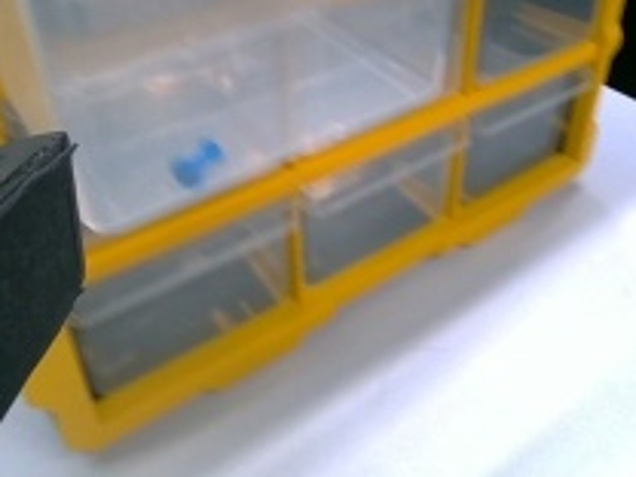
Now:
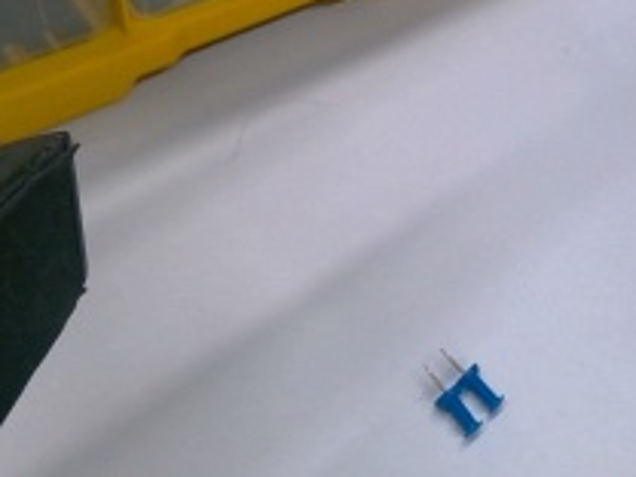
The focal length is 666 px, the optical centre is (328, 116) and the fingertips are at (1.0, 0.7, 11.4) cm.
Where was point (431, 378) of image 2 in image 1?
out of view
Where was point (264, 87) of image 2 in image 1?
[397, 335]
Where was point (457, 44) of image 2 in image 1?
[539, 288]
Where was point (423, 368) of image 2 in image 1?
out of view
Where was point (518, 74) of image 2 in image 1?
[589, 315]
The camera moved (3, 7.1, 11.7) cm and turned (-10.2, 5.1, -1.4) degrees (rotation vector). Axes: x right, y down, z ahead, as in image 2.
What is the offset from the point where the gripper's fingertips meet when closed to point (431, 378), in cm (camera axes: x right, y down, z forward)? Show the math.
Same point in image 1: out of view, so can't triangulate
Estimated depth ≈ 20.1 cm
Right of the camera = (x − centre x) × depth ÷ focal length = (431 − 328) × 20.1 ÷ 666 = 3.1 cm
Down from the camera = (y − centre y) × depth ÷ focal length = (378 − 116) × 20.1 ÷ 666 = 7.9 cm
From the fingertips = (right, down, depth) − fingertips = (3.1, 7.9, 20.1) − (1.0, 0.7, 11.4) = (2.1, 7.2, 8.7) cm
If I closed now, would that point be between the fingertips? no
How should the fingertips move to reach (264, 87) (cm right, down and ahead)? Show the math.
Same point in image 1: (397, 335)
Lens distortion: small
Without the rotation = (397, 335) rotated by (10.2, -5.1, 1.4) degrees = (332, 210)
Parallax in y = 210 − 87 = 123 px
Pixels from centre = 210 − 116 = 94 px
Depth = (focal length × move down − pixels from centre × move ahead) ÷ parallax = (666 × 7.1 − 94 × 11.7) ÷ 123 = (4728.6 − 1099.8) ÷ 123 = 3628.8 ÷ 123 = 29.5 cm
Right of the camera = (x − centre x) × depth ÷ focal length = (264 − 328) × 29.5 ÷ 666 = -2.8 cm
Down from the camera = (y − centre y) × depth ÷ focal length = (87 − 116) × 29.5 ÷ 666 = -1.3 cm
From the fingertips = (right, down, depth) − fingertips = (-2.8, -1.3, 29.5) − (1.0, 0.7, 11.4) = (-3.8, -2.0, 18.1) cm
If I closed now, would that point be between the fingertips? no
